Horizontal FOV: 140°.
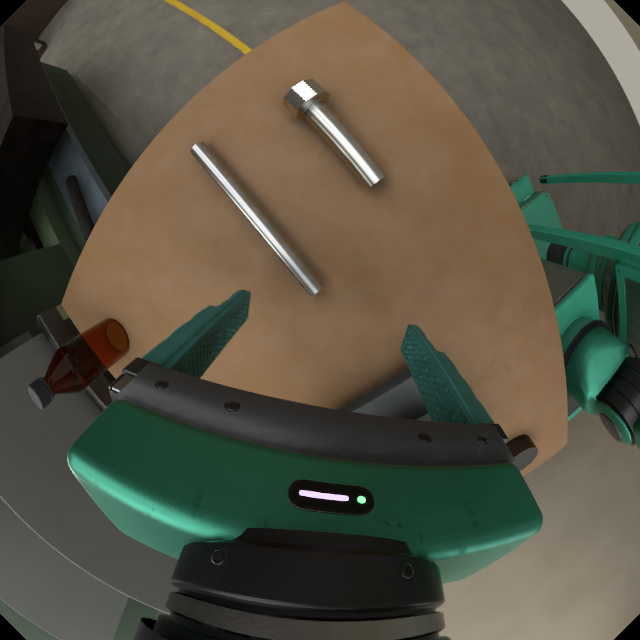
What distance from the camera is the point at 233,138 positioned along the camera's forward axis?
0.630 ft

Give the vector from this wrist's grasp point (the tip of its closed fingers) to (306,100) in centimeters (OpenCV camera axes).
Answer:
(-1.7, -16.8, -5.8)

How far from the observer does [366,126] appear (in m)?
0.18

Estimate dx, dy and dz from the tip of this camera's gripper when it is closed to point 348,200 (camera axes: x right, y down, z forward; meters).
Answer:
(0.019, -0.105, 0.003)

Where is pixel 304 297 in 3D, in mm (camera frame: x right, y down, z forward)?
(-15, -21, 246)

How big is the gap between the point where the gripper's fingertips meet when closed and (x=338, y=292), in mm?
45

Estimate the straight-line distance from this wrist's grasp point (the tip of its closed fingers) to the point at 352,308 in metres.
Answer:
0.05

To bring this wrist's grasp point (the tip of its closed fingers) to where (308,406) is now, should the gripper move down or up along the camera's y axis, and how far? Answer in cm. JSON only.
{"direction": "down", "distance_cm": 2.5}

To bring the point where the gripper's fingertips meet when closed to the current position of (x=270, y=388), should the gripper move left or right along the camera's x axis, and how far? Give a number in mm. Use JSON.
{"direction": "left", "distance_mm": 63}

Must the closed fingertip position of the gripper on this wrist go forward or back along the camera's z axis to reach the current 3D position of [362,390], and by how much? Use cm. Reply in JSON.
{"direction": "forward", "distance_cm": 7.3}

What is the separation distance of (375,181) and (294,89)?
10.1 cm

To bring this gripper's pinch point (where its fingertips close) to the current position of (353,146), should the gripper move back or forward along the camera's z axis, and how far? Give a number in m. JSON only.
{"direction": "back", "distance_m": 0.034}

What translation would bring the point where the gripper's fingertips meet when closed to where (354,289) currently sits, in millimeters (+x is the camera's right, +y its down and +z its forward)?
(26, -29, 32)

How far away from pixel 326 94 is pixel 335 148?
0.05 m

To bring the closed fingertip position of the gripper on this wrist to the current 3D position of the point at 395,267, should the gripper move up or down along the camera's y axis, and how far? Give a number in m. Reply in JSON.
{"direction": "up", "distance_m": 0.049}

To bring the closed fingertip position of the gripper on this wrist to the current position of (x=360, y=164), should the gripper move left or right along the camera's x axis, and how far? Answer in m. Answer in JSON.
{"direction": "right", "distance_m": 0.026}

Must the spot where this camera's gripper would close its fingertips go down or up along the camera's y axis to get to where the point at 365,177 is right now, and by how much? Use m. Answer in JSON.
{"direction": "up", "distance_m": 0.115}

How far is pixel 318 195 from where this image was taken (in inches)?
8.30

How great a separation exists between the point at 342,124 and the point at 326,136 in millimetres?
17

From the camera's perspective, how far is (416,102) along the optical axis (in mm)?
170
